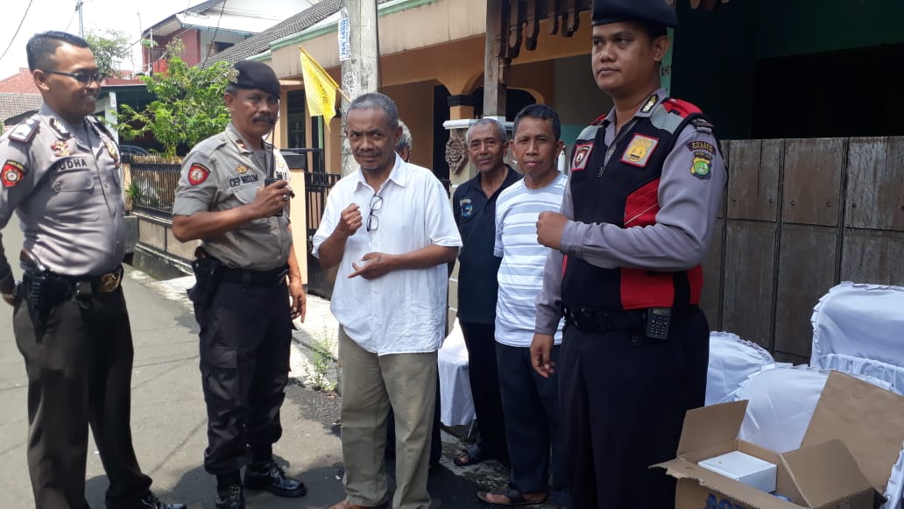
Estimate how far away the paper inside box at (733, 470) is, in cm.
210.2
